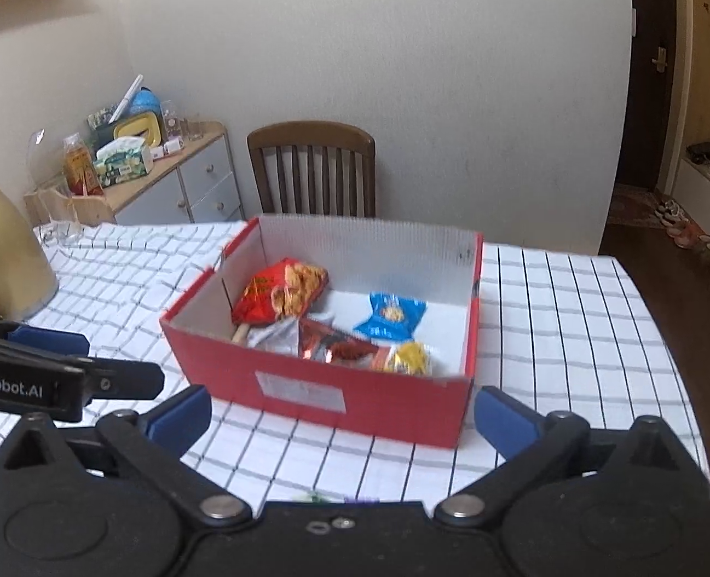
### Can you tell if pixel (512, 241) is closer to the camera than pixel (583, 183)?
No

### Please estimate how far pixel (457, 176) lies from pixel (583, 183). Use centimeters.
42 cm

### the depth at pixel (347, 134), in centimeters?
113 cm

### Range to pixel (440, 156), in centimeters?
120 cm

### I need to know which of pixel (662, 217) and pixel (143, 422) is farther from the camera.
Pixel (662, 217)

